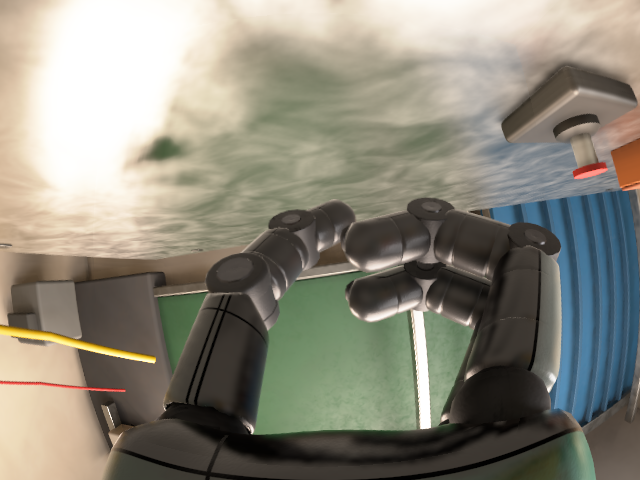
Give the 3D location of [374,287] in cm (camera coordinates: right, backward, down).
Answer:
(1.8, -9.3, 1.6)

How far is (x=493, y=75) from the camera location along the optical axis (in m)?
0.111

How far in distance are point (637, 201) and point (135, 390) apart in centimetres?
317.1

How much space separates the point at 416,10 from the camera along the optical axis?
73 mm

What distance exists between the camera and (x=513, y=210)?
1180mm

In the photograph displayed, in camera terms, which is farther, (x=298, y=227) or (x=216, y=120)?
(x=216, y=120)

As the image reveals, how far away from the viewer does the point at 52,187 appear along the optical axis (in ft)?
0.470

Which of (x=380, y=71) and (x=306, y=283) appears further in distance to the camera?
(x=306, y=283)

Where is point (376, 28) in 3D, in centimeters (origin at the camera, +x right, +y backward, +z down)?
(2.0, -8.3, -7.6)

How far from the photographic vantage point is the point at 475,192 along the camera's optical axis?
442 mm

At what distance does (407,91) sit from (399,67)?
2.3 cm

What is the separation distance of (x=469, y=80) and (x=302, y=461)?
6.31 inches

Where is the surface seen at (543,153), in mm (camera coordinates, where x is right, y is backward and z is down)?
(248, -243, -96)

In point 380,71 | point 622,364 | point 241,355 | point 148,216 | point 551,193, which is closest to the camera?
point 241,355

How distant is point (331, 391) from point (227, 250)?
90.0 cm

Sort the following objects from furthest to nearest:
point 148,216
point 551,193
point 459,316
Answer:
point 551,193 > point 148,216 > point 459,316

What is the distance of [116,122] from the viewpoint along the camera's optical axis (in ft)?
0.347

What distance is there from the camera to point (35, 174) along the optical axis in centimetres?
11.7

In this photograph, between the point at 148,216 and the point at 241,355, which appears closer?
the point at 241,355

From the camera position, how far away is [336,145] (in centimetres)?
19.1

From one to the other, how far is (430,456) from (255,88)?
0.132 metres

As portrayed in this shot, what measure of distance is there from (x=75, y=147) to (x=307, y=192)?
0.230 meters

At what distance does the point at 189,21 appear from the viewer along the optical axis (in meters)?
0.065
